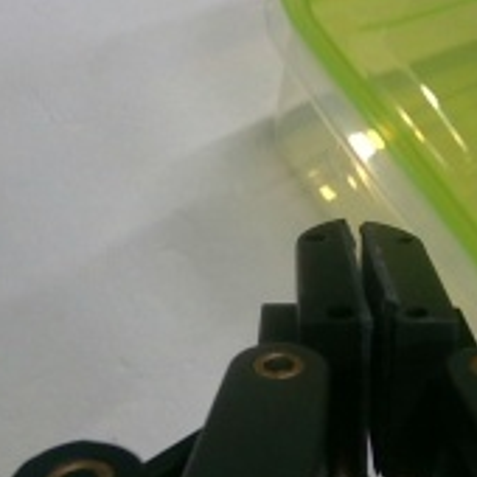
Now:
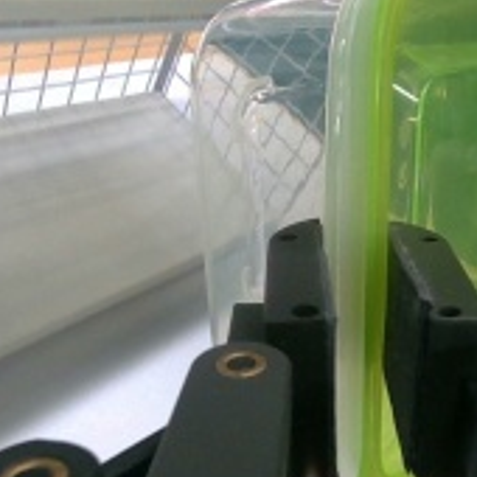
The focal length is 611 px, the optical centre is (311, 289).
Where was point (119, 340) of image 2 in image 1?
out of view
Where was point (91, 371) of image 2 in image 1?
out of view
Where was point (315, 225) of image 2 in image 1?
moved
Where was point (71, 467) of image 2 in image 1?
on the gripper
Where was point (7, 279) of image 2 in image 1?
out of view
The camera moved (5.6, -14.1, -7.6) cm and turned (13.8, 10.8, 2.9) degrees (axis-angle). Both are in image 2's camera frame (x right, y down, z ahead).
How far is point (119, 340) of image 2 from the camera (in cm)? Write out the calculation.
Same point in image 1: out of view, so can't triangulate
Estimated depth ≈ 36.3 cm
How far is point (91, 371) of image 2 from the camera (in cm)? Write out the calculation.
Same point in image 1: out of view, so can't triangulate
Estimated depth ≈ 34.1 cm
